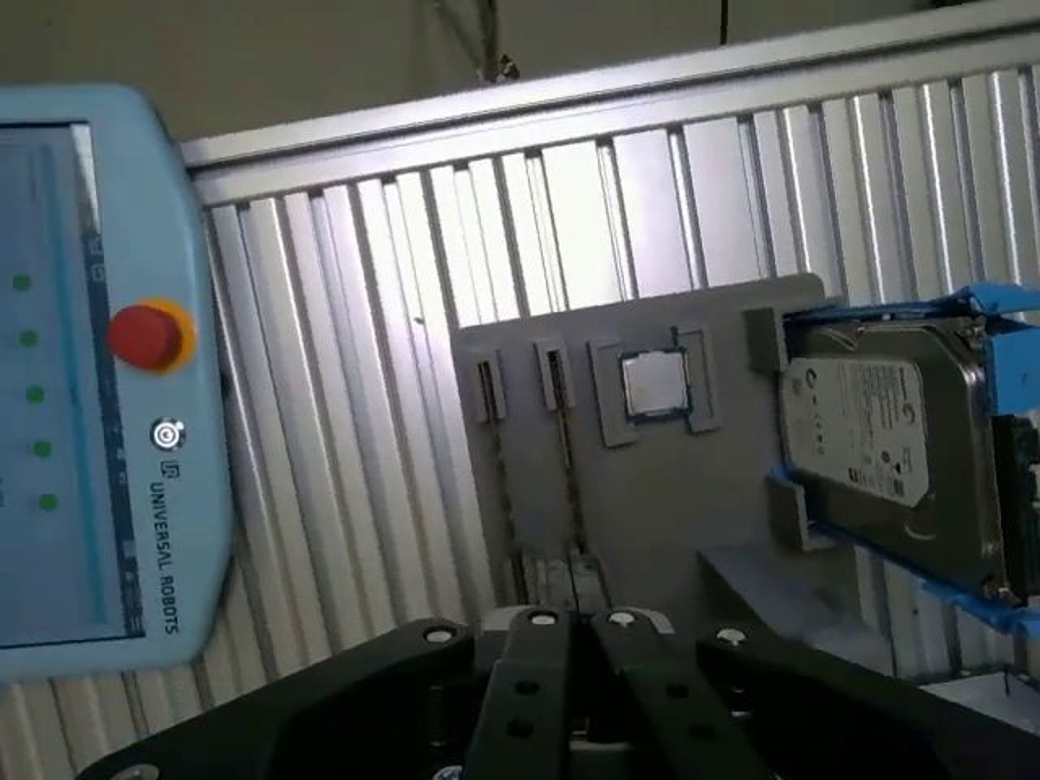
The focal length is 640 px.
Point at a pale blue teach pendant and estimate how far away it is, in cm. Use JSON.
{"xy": [80, 376], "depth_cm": 31.7}
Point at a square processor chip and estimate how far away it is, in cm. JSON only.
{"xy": [657, 382], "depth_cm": 34.1}
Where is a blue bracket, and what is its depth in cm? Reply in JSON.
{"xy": [1016, 371], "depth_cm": 20.2}
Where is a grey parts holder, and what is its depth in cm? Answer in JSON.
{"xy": [650, 502], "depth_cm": 35.7}
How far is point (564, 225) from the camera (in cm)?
35.1
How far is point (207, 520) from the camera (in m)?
0.324
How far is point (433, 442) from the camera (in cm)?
35.9
